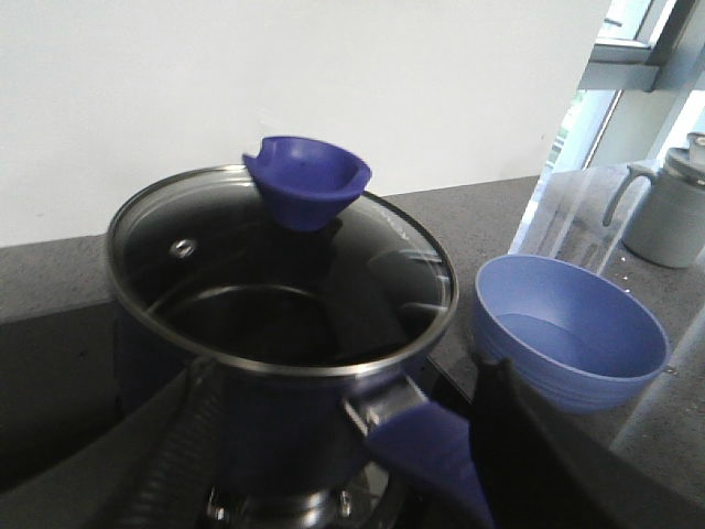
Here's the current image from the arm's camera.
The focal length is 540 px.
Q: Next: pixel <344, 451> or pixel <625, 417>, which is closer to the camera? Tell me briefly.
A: Pixel <344, 451>, it seems.
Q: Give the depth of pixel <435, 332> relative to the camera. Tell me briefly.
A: Maybe 0.239 metres.
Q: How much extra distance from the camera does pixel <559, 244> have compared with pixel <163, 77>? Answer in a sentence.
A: It's 0.215 metres farther away.
